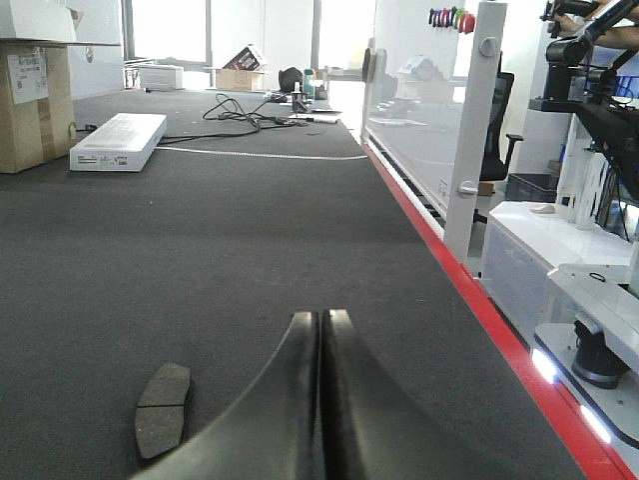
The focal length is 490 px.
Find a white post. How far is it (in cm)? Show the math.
Position in the image: (470, 130)
Edge pixels: (459, 130), (486, 134)
Size in pixels = √((486 − 459)² + (134 − 130)²) = 27 px
True size ≈ 4.3 cm
Depth = focal length × true size ÷ size in pixels = 490 × 4.3 ÷ 27 = 78.0 cm
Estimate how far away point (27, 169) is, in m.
1.026
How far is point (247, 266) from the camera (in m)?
0.641
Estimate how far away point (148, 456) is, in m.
0.319
